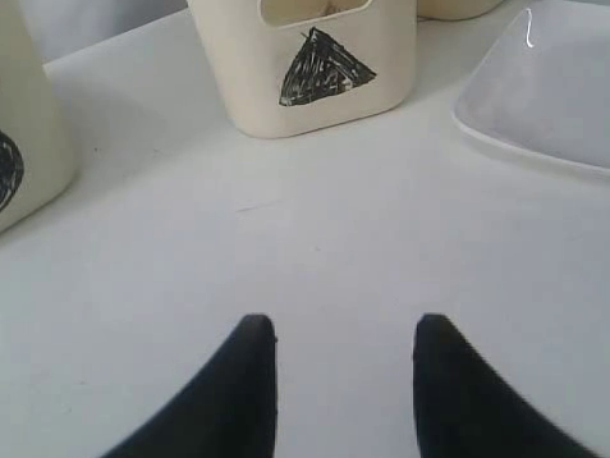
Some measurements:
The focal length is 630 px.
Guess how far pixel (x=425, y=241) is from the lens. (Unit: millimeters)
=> 369 millimeters
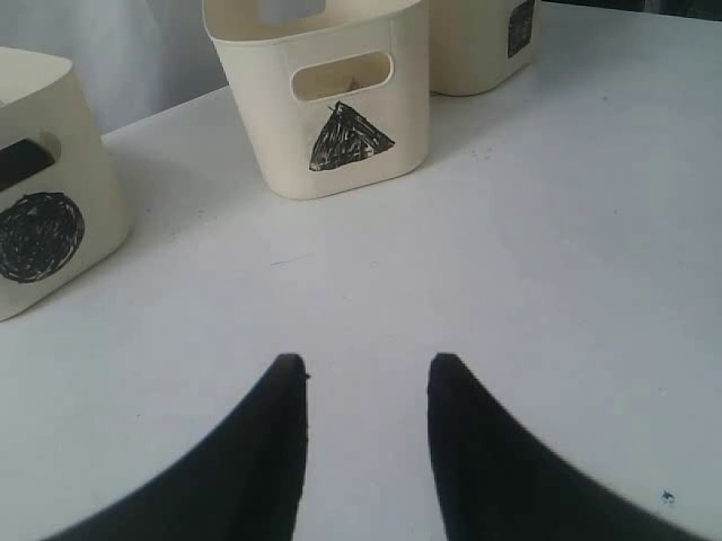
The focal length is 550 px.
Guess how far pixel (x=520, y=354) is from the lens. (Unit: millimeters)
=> 316 millimeters
